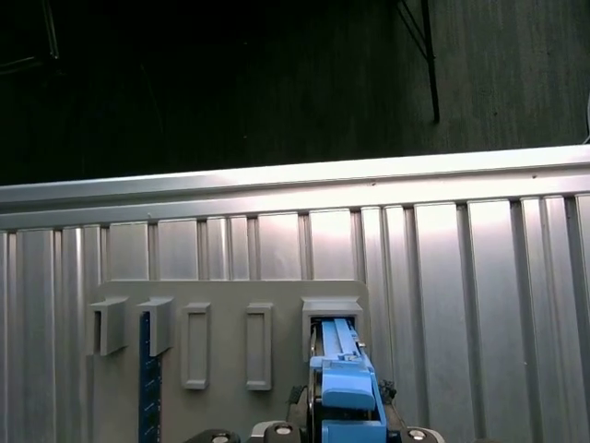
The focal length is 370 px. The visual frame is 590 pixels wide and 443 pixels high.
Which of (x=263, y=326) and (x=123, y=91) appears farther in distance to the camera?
(x=123, y=91)

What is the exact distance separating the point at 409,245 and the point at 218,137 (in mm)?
942

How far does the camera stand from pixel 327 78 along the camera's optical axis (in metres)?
1.097

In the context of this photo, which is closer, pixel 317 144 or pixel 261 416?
pixel 261 416

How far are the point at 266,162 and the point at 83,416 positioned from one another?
0.890 m

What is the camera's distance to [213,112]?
1.119 meters

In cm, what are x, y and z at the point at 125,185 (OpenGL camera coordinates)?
(-13.2, 3.2, -28.3)

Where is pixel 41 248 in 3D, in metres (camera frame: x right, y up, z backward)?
(-0.201, -0.018, -0.286)

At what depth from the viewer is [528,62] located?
1.064 metres

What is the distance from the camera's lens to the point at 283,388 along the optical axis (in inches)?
10.33

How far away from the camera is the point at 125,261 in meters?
0.283

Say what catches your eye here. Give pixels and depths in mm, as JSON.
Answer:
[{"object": "blue rail", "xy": [340, 370], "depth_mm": 130}, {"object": "blue memory stick", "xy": [144, 370], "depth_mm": 248}]

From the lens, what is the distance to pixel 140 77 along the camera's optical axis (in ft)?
3.742

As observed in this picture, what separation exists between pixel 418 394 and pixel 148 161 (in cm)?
106.5

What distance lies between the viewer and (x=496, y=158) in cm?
27.3

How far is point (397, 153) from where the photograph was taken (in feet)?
3.517

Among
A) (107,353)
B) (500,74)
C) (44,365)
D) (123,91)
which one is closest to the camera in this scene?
(107,353)

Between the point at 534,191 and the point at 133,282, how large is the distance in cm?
31.1
